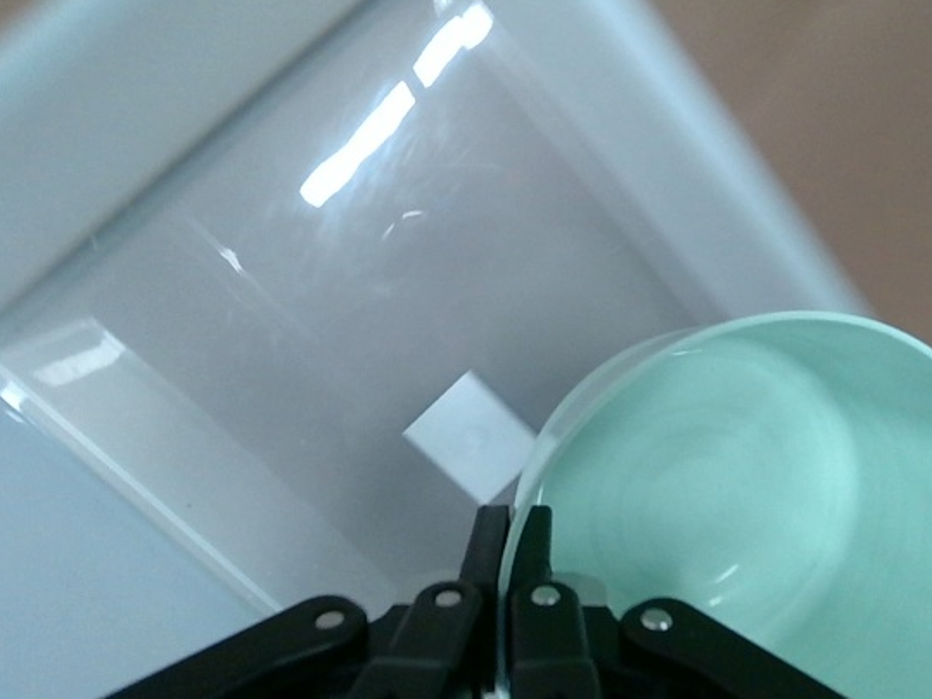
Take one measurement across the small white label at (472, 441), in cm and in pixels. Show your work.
Actual span: about 3.6 cm
Edge pixels: (443, 471), (505, 409)
Span in pixels = sqrt((505 - 443)^2 + (471 - 409)^2) = 88 px
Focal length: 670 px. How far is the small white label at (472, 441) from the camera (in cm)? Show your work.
Distance from the camera = focal length * actual span / span in pixels = 670 * 3.6 / 88 = 27.4 cm
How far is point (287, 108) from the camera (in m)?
0.238
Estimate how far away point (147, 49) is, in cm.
22.9
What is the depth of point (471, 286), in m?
0.260
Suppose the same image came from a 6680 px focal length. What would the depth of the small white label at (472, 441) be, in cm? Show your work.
Distance from the camera = focal length * actual span / span in pixels = 6680 * 3.6 / 88 = 273.3 cm
